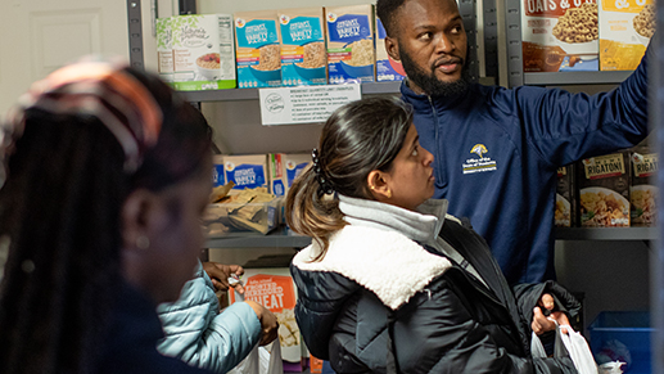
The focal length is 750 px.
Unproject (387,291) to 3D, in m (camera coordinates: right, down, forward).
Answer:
(0.12, 0.22, 1.60)

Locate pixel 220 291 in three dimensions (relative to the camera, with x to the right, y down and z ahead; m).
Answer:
(-0.39, 0.37, 2.70)

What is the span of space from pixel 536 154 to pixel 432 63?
46cm

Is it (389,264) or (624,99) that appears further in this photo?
(624,99)

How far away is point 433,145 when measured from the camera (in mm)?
2530

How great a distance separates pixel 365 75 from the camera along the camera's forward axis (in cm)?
271

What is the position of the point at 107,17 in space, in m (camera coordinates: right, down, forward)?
(-1.02, -0.77, 3.45)

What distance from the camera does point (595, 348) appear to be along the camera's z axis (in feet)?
8.46

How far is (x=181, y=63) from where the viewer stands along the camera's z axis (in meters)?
2.83

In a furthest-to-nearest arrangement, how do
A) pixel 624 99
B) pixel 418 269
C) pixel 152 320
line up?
pixel 624 99 → pixel 418 269 → pixel 152 320

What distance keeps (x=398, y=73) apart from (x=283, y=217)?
0.71m

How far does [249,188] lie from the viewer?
2968 millimetres

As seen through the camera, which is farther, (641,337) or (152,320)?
(641,337)

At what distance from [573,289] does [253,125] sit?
1.55 m

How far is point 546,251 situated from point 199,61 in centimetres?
143

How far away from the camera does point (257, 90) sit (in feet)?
9.29

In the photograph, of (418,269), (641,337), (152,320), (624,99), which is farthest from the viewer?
(641,337)

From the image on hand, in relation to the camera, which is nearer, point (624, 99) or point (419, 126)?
point (624, 99)

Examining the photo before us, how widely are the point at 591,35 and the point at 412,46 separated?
62cm

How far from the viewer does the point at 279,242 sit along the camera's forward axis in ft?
9.21

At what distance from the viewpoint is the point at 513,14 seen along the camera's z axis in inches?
99.9

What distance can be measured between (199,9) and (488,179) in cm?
161

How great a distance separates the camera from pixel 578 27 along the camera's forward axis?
2509mm
